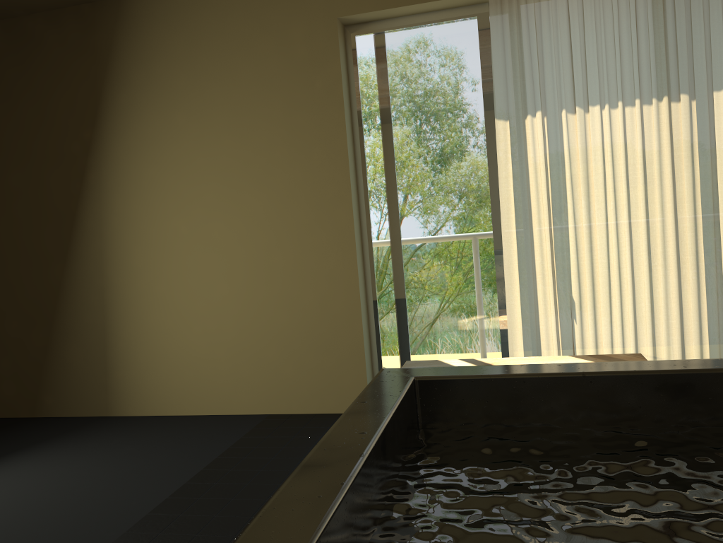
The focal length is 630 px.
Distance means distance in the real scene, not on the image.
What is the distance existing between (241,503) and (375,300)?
1571 mm

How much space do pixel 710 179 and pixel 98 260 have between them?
362 cm

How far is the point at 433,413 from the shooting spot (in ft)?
4.50

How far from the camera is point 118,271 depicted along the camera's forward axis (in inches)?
159

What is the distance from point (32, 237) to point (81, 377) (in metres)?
0.99

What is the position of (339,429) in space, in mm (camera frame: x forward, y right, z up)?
(1053, -37, -282)

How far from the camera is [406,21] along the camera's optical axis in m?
3.68

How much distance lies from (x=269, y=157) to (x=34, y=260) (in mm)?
1803

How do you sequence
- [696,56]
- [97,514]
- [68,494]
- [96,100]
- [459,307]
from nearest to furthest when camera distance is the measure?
[97,514] < [68,494] < [696,56] < [459,307] < [96,100]

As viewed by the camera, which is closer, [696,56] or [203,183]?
[696,56]

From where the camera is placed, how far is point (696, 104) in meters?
3.18

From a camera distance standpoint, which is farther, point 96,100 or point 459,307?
point 96,100

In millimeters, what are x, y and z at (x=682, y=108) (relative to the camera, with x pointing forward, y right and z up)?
(3198, 1639, 783)

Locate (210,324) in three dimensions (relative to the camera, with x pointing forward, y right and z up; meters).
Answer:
(3.92, -0.94, -0.39)

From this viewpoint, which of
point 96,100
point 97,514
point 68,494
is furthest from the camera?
point 96,100

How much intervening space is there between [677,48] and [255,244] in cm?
253

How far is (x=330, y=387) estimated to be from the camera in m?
3.77

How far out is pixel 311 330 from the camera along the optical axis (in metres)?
3.77

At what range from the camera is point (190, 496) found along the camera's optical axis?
2.70m

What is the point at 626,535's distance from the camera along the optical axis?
855 mm

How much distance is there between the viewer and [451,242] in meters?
3.71

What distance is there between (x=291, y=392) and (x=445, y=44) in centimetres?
226
